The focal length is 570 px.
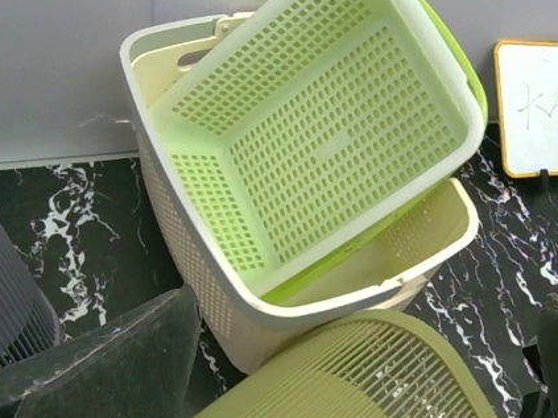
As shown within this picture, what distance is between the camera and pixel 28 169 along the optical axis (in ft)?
2.469

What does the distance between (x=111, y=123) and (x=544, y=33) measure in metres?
0.645

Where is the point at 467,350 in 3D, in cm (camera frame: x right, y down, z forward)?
(23.7, 17.7, 68.5)

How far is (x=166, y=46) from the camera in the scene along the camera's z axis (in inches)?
26.09

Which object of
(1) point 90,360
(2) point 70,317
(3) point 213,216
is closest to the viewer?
(1) point 90,360

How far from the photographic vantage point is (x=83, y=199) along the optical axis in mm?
739

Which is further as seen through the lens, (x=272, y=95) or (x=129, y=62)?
(x=272, y=95)

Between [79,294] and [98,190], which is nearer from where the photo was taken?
[79,294]

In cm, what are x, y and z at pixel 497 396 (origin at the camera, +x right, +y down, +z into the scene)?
(26.6, 22.8, 65.5)

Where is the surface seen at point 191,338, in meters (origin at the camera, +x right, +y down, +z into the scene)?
(-0.021, 0.032, 0.147)

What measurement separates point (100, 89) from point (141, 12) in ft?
0.372

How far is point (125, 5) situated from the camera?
650mm

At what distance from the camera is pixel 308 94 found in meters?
0.667

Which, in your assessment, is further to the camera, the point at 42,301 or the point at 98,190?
the point at 98,190

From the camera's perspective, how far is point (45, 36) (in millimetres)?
655

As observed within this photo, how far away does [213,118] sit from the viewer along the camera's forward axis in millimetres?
715

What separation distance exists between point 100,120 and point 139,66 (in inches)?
5.31

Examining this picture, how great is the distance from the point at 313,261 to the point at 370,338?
0.127 m

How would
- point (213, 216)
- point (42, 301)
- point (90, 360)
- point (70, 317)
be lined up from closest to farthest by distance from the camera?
point (90, 360)
point (42, 301)
point (70, 317)
point (213, 216)

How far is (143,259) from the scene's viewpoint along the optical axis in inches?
27.64

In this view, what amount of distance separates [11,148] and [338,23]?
0.426 metres

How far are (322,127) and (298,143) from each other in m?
0.037

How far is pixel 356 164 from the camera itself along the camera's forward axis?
624 millimetres
